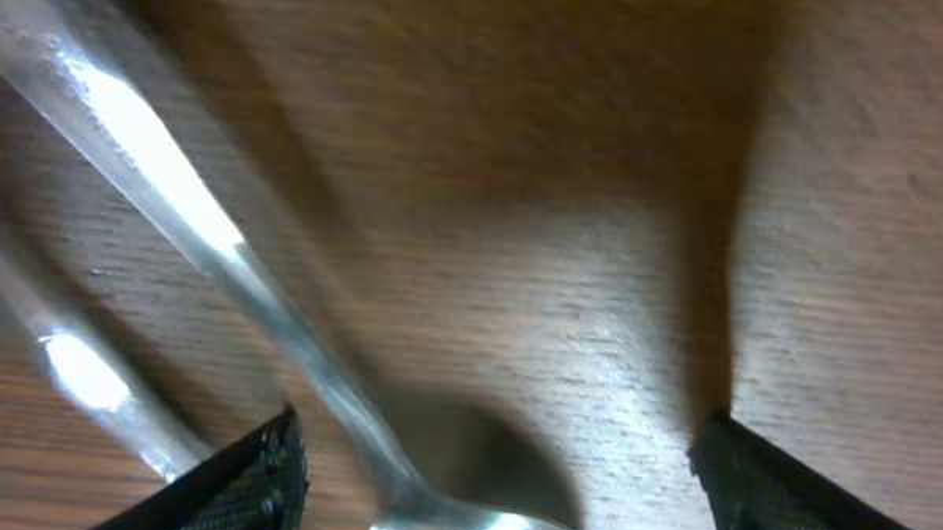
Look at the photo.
TCP lateral offset to the spoon @ <60, 18>	5 cm to the left
Image-frame vertical shift to point the jaws at the spoon @ <60, 18>	up
the spoon @ <60, 18> z distance from camera	6 cm
